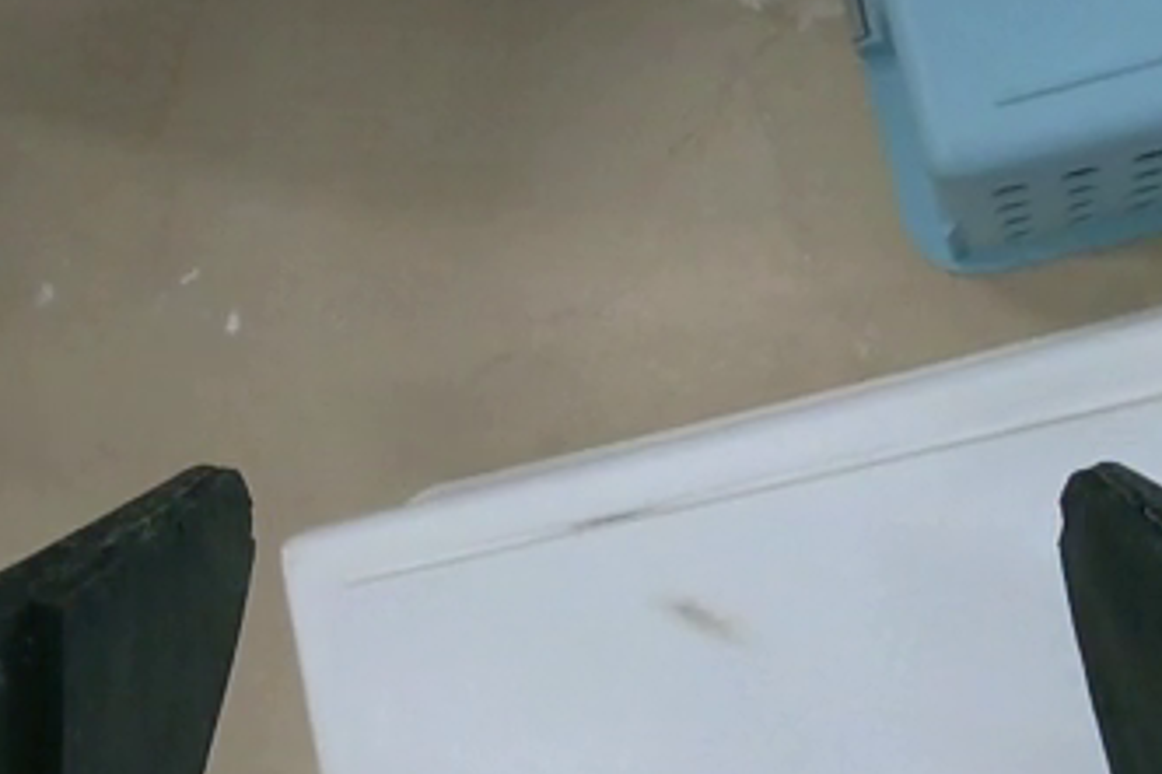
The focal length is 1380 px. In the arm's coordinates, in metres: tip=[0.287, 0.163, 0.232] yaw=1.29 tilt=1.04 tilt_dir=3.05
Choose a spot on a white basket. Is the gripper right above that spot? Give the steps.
White basket: at (922, 716)
Where the gripper would land: (863, 504)
Offset right in the picture ≈ 0.010 m
Offset up in the picture ≈ -0.042 m
Picture right, in the arm's axes = (cos(yaw), sin(yaw)) = (cos(1.29), sin(1.29)) = (0.277, 0.961)
Picture up, in the arm's axes = (-sin(yaw), cos(yaw)) = (-0.961, 0.277)
Move = offset right * picture right + offset up * picture up = 0.010 * (0.277, 0.961) + (-0.042) * (-0.961, 0.277) = (0.043, -0.002) m
New position = tip + move = (0.287, 0.163) + (0.043, -0.002) = (0.330, 0.161) m
Distance to move = sqrt(0.043^2 + (-0.002)^2) = 0.043 m
Lined up (within 0.02 m)? 0.043 >= 0.02, so no
